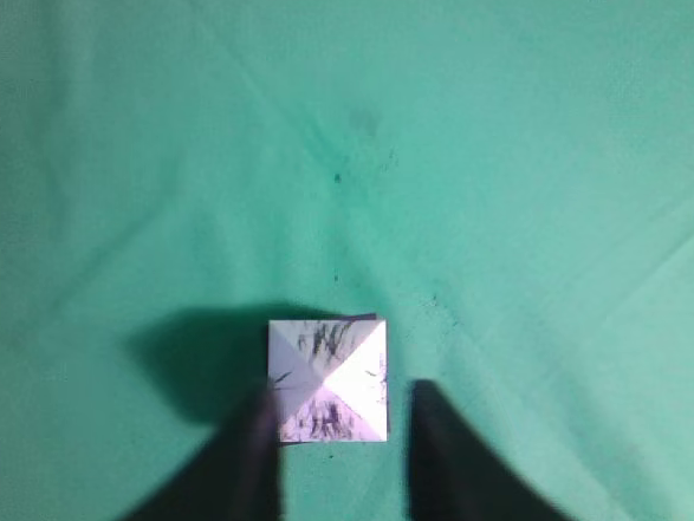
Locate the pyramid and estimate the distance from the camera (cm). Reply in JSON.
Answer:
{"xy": [328, 381], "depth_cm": 29.3}

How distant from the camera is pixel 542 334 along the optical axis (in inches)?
15.00

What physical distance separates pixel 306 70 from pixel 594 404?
0.975 feet

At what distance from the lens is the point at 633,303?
38.6cm

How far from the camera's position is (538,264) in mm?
389

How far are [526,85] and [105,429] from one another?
0.365m

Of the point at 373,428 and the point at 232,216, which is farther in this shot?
the point at 232,216

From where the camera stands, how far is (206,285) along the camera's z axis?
1.264 feet

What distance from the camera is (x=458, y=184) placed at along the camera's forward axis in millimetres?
399

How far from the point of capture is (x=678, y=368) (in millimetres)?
379

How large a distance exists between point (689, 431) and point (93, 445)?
373 mm

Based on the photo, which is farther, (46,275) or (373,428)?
(46,275)

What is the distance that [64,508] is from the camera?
0.359 meters

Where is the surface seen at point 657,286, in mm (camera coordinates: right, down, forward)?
(205, 17, 388)

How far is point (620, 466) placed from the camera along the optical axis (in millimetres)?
367

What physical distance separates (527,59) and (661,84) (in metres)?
0.095

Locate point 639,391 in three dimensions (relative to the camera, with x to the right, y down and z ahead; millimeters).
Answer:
(186, 84, 376)
